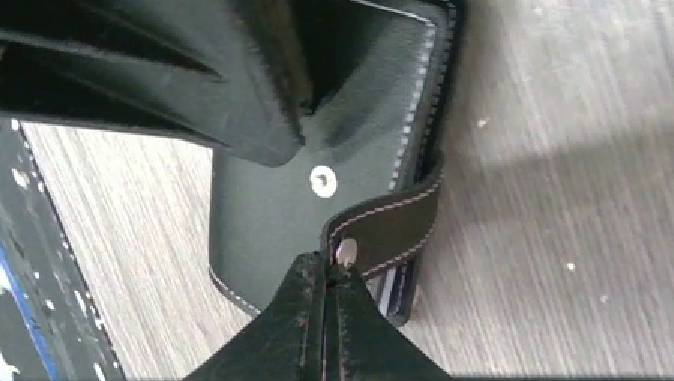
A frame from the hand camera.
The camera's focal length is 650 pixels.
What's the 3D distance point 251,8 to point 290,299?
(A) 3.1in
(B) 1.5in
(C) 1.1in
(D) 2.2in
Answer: (D) 2.2in
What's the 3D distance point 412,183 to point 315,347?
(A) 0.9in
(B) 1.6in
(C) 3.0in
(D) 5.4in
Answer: (C) 3.0in
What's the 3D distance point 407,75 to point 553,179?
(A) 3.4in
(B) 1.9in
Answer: (B) 1.9in
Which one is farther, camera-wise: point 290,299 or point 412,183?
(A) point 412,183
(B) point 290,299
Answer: (A) point 412,183
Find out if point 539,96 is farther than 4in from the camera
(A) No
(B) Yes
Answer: (B) Yes
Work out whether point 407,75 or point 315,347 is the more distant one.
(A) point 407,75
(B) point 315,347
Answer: (A) point 407,75
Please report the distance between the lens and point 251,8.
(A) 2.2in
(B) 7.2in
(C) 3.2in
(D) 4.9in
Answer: (D) 4.9in
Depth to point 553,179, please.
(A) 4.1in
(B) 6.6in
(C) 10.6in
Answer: (B) 6.6in
